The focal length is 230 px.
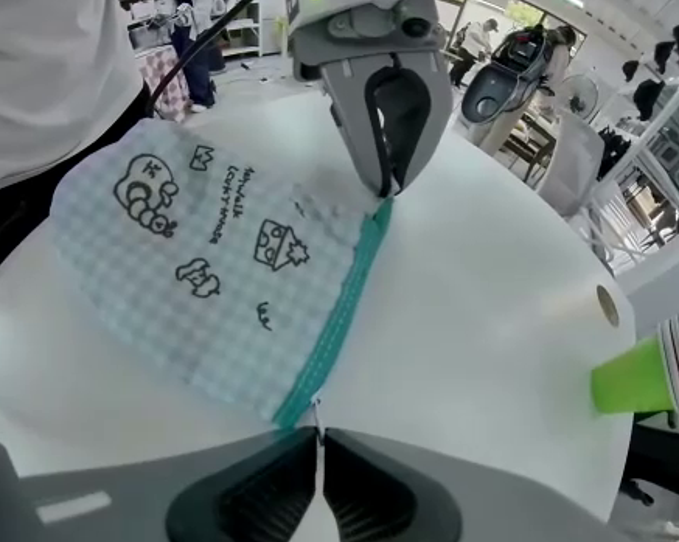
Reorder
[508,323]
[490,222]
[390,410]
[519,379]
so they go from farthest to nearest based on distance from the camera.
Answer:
1. [490,222]
2. [508,323]
3. [519,379]
4. [390,410]

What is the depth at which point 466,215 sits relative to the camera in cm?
22.1

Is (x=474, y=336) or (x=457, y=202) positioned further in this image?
(x=457, y=202)

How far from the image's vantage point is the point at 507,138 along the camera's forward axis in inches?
75.39

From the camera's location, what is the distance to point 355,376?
120 millimetres

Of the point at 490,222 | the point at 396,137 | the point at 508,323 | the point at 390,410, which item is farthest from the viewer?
the point at 490,222

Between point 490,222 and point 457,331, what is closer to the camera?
point 457,331

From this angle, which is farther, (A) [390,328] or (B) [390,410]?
(A) [390,328]

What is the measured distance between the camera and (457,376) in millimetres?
129

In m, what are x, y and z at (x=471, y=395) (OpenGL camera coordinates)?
(0.085, -0.075, -0.124)

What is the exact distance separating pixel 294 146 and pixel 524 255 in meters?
0.249

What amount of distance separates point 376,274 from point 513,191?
0.266 meters

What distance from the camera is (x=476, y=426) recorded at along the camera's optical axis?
11.3cm

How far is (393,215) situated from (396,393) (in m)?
0.139

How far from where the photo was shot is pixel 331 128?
9.52 inches

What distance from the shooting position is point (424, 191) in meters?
0.226

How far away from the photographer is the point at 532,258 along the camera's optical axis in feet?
0.687

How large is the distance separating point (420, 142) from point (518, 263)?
14.5 centimetres

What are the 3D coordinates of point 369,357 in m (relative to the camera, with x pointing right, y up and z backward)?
(0.017, -0.049, -0.127)

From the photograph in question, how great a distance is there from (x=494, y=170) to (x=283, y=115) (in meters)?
0.288

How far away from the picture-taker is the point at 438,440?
106 millimetres

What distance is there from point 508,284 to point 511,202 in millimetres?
143

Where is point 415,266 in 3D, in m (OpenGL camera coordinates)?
(0.056, 0.004, -0.171)
